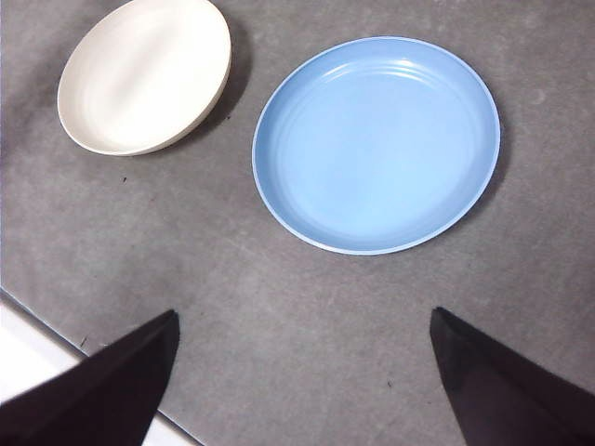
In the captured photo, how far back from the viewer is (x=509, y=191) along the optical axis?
0.33 metres

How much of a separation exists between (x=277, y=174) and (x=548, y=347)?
24.3 centimetres

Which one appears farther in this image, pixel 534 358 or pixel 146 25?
pixel 146 25

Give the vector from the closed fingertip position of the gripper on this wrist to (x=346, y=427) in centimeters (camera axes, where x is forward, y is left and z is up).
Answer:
(17.5, -2.8, -11.7)

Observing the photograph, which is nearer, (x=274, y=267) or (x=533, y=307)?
(x=533, y=307)

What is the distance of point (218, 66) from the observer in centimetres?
42.8

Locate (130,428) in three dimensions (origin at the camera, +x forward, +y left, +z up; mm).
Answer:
(96, 40, -47)

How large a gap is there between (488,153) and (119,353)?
0.985ft

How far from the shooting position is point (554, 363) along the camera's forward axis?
0.28 metres

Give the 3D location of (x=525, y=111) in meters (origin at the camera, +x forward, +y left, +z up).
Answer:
(0.344, -0.180, 0.090)

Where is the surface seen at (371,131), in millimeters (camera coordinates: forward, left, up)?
(367, -58, 79)

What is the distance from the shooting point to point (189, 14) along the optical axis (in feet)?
1.48

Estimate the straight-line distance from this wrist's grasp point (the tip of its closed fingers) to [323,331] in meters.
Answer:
0.21

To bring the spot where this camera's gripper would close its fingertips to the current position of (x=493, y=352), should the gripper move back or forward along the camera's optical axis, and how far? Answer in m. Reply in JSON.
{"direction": "back", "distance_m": 0.030}

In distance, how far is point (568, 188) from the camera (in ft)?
1.04

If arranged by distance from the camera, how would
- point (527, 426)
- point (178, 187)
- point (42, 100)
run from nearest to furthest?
1. point (527, 426)
2. point (178, 187)
3. point (42, 100)

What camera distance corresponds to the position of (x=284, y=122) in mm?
385

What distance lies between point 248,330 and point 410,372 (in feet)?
0.42

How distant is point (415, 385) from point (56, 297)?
328 mm

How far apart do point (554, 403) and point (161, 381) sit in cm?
8.9

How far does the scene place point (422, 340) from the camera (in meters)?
0.30

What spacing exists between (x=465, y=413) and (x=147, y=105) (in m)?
0.42

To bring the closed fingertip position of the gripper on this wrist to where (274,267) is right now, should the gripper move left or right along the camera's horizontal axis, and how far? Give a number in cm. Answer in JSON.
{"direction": "left", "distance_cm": 2.6}

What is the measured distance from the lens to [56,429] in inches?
2.80

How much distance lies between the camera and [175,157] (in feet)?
1.37

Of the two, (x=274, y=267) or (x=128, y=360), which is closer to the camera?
(x=128, y=360)

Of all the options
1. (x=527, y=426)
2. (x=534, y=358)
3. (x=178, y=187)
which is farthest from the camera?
(x=178, y=187)
